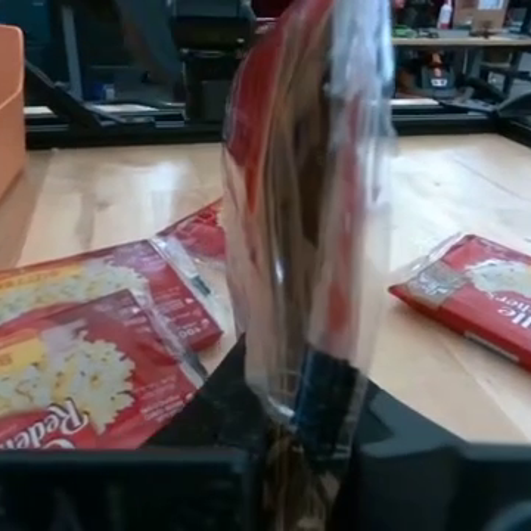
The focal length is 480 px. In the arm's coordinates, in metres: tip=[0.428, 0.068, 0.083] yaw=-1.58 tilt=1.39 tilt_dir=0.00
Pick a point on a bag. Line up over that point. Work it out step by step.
Bag: pixel (314, 221)
Spot straight below the gripper: (266, 348)
Gap right in the picture ≈ 0.004 m
Gap up in the picture ≈ -0.019 m, ignoring height (the point only appears above the landing spot because of the viewpoint)
Picture right, in the arm's axes = (cos(yaw), sin(yaw)) = (cos(-1.58), sin(-1.58)) = (-0.009, -1.000)
Picture up, in the arm's axes = (-sin(yaw), cos(yaw)) = (1.000, -0.009)
Move = gap right · picture right + gap up · picture up = 0.004 · (-0.009, -1.000) + (-0.019) · (1.000, -0.009) = (-0.019, -0.004) m
New position = tip + move = (0.428, 0.068) + (-0.019, -0.004) = (0.409, 0.064) m
Length of the move = √((-0.019)² + (-0.004)²) = 0.019 m
Lined up already (within 0.02 m)? 0.019 < 0.02, so yes
